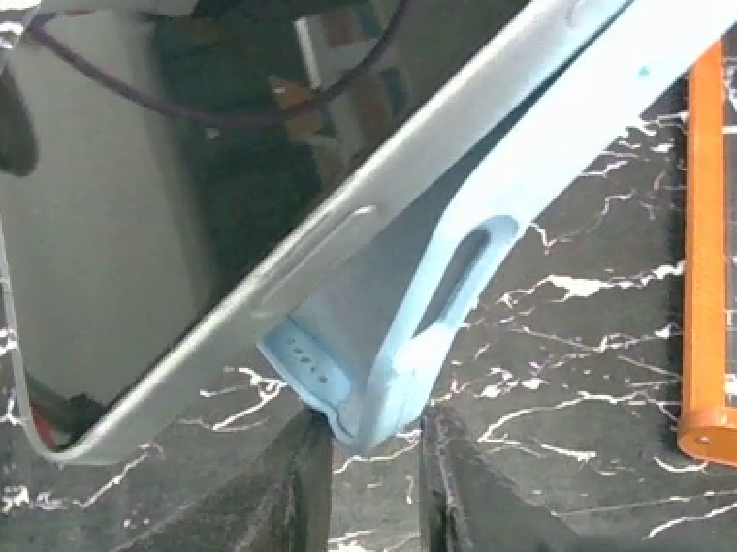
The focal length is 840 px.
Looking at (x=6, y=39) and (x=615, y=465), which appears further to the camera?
(x=6, y=39)

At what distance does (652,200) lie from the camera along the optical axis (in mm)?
498

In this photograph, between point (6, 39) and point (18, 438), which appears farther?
point (6, 39)

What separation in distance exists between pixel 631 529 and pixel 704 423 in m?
0.062

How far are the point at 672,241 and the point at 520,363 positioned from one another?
127 mm

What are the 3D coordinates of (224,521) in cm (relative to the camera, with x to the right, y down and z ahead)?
(-1.6, 2.8, 9.5)

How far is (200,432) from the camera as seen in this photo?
409 millimetres

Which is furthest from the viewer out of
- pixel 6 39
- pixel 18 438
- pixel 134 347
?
pixel 6 39

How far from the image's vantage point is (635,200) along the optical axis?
49.8 centimetres

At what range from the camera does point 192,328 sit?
0.080 metres

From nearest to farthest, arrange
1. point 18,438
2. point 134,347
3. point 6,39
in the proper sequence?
1. point 134,347
2. point 18,438
3. point 6,39

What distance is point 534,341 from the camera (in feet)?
1.450

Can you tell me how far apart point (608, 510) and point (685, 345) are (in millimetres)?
97

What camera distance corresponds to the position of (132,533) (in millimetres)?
86

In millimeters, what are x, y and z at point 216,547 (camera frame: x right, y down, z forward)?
(-16, 29, 88)

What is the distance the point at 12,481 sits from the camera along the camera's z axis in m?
0.393

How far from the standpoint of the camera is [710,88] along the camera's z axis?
0.520 metres

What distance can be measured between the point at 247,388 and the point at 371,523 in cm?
9.2

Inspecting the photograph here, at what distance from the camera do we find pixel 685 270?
47.1 cm

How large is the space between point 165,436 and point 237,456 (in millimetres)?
311

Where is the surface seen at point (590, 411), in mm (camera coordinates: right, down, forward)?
(114, 69, 420)

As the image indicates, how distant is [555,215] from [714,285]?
0.099 meters
